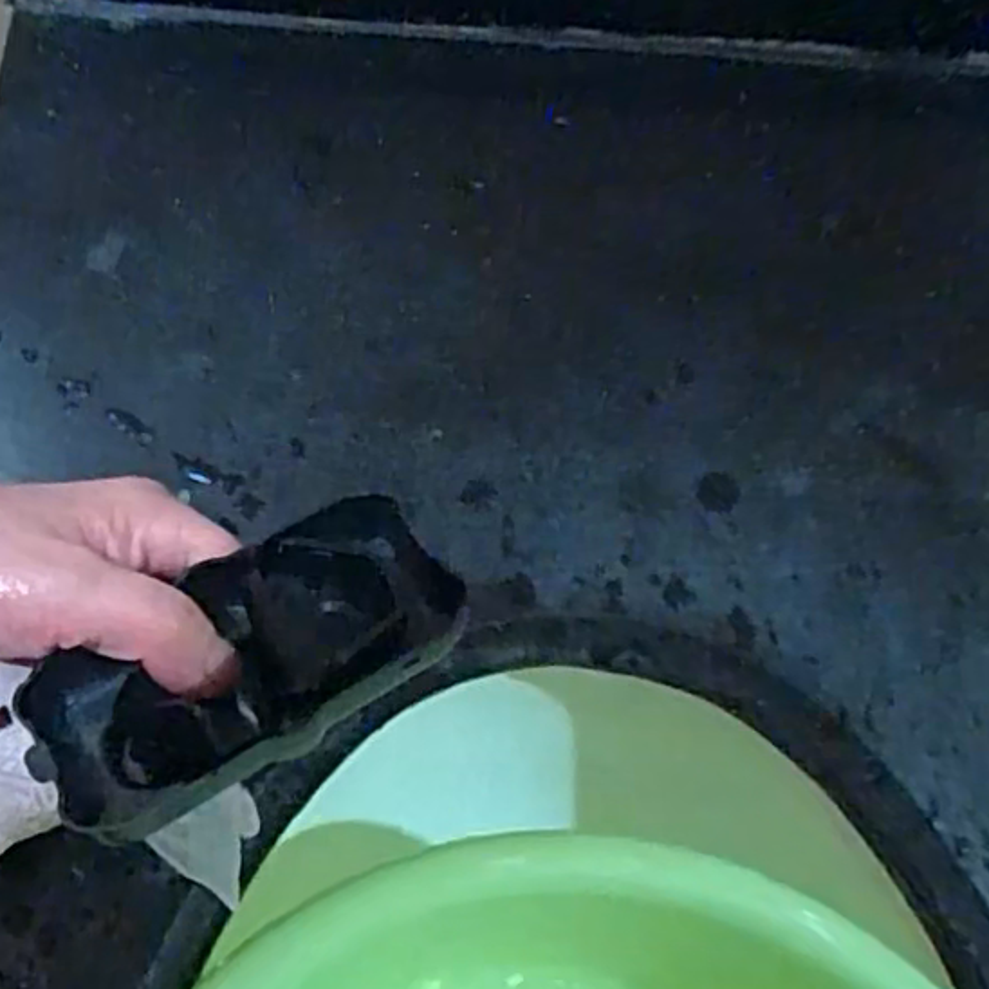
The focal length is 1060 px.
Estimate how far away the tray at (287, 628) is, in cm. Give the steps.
Edges: (60, 816), (457, 576)
Physical size ≈ 12.1 cm
Size in pixels = √((457 - 60)² + (816 - 576)²) = 464 px
Depth = focal length × physical size / size in pixels = 1060 × 12.1 / 464 = 27.6 cm
